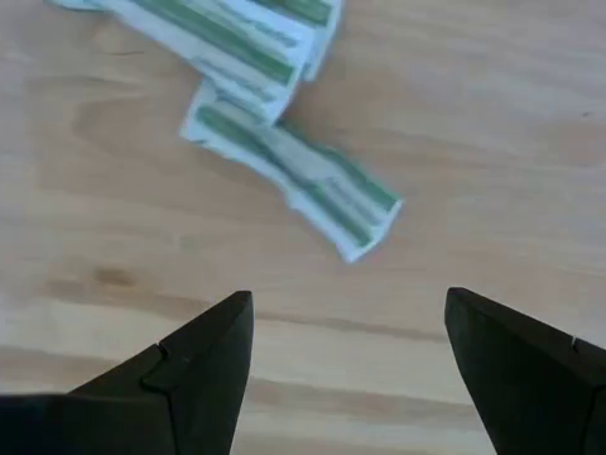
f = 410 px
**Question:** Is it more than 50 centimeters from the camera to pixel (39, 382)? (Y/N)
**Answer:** N

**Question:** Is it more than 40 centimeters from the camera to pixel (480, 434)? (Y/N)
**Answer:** N

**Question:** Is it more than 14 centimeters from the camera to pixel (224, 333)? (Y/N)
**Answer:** N

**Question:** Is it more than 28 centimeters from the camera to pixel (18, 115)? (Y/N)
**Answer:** N

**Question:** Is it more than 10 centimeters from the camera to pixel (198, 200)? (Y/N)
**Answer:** Y

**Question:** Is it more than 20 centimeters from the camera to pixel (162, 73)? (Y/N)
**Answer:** N

